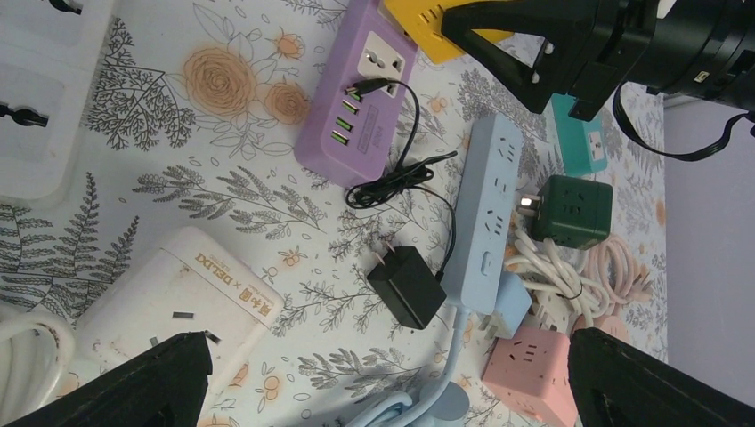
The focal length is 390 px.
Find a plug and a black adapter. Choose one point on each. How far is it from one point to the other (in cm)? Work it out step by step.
Plug: at (570, 206), depth: about 35.6 cm
Black adapter: at (401, 280), depth: about 25.8 cm
Difference across the image: about 17.0 cm
Depth difference = 35.6 - 25.8 = 9.8 cm
Total distance = sqrt(difference across the image^2 + depth difference^2) = sqrt(17.0^2 + 9.8^2) = 19.6 cm
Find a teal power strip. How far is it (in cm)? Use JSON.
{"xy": [580, 133], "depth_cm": 44.2}
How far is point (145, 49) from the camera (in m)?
0.20
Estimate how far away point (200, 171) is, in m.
0.21
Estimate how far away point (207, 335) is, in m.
0.15
